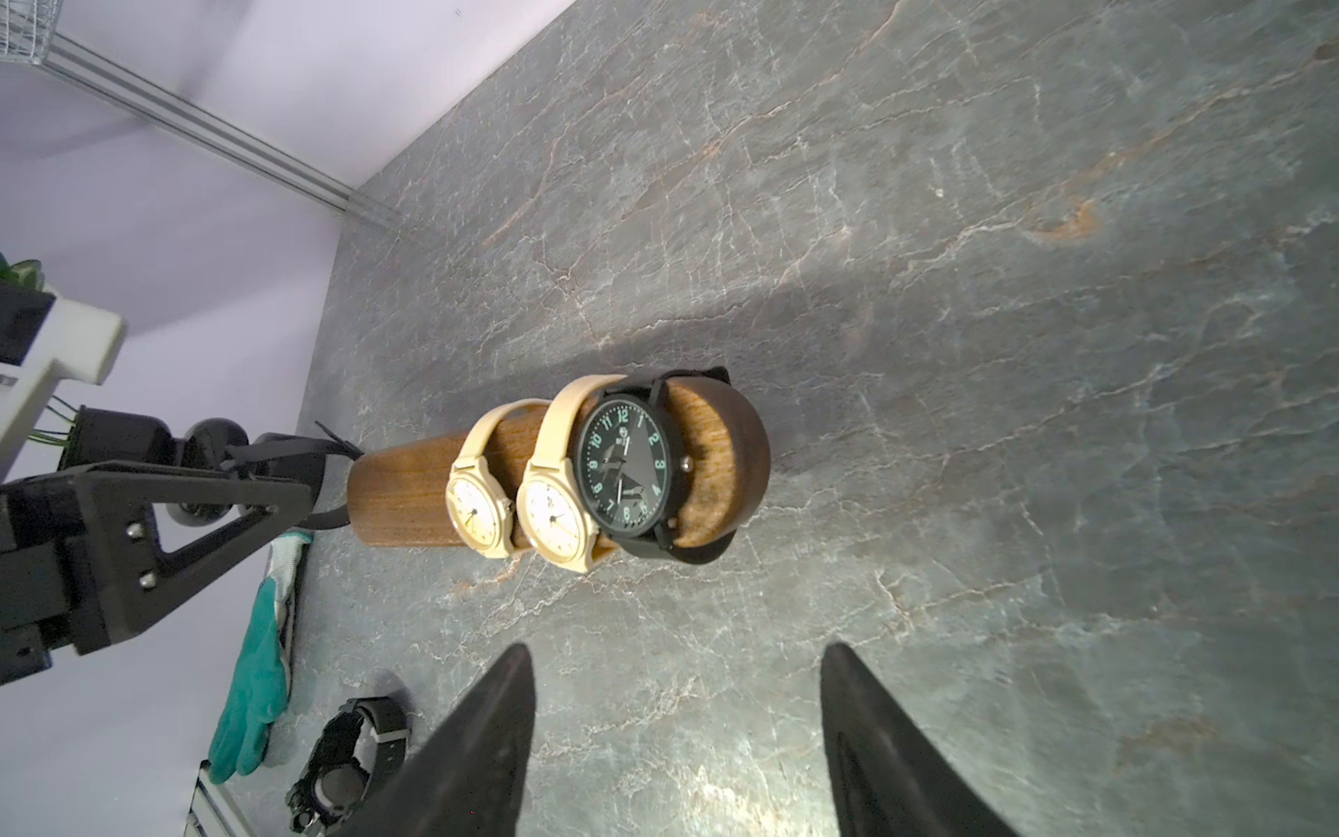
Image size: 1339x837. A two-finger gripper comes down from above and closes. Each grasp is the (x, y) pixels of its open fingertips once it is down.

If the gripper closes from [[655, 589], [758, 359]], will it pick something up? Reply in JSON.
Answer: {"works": true}

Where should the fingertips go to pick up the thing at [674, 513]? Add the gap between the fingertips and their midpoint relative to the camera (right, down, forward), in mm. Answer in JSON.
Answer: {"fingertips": [[642, 590], [680, 354]], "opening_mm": 79, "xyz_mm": [-4, 20, 167]}

